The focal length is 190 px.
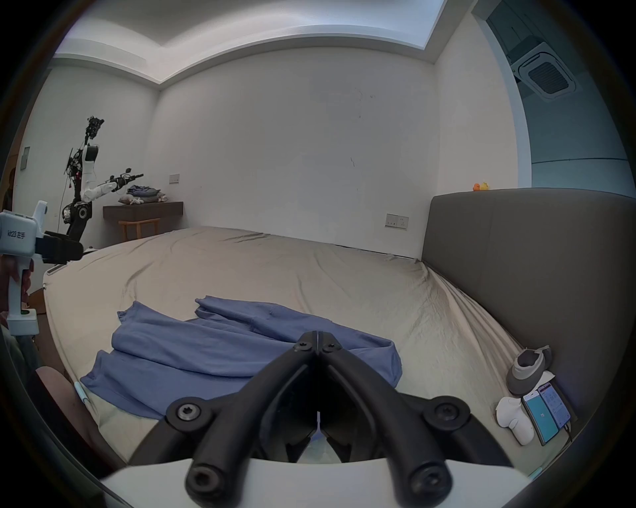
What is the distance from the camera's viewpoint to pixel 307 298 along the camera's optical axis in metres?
0.576

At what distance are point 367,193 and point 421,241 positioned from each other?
557 millimetres

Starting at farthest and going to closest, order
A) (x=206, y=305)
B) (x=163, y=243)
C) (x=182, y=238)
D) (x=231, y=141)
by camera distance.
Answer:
(x=231, y=141) > (x=182, y=238) > (x=163, y=243) > (x=206, y=305)

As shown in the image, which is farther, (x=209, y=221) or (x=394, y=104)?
(x=209, y=221)

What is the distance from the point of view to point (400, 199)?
1.271m

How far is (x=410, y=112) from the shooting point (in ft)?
3.555

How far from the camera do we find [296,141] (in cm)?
127.6

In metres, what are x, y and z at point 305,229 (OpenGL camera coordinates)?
(-0.098, 0.195, -1.431)

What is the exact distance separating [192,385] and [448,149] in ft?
5.537

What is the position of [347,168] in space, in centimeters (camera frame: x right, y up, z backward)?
(21.5, 63.1, -127.9)

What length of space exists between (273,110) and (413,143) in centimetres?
114.4

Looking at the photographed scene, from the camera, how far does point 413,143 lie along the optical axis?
3.773 ft

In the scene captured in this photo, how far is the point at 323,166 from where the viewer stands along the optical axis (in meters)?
1.299

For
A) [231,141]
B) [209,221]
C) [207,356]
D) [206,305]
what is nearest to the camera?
[207,356]

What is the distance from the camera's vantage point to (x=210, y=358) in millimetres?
276

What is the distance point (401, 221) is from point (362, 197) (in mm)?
341

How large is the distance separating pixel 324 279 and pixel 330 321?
13.39 inches

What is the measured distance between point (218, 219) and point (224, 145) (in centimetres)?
67.6

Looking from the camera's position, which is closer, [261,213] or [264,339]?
[264,339]

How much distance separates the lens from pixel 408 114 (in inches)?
43.07

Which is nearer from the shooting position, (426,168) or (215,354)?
(215,354)

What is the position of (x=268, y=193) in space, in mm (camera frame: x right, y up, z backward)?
(-391, 483, -1404)

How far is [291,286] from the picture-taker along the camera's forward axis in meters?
0.643
